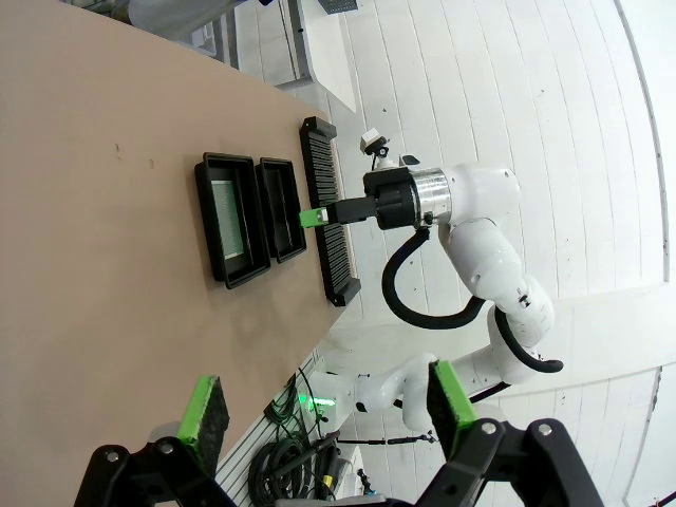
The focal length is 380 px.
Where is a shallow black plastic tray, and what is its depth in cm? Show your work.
Pixel: (238, 237)
Endpoints: (221, 154), (243, 282)
Size in the image = sqrt((243 - 221)^2 + (282 - 154)^2) = 130 px
Real size: about 19.1 cm
Distance = focal length * real size / size in the image = 380 * 19.1 / 130 = 55.8 cm
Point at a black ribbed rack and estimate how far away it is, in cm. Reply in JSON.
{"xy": [318, 132], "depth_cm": 93.4}
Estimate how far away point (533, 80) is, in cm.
176.0
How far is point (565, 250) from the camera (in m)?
1.87
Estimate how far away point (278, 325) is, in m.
0.69
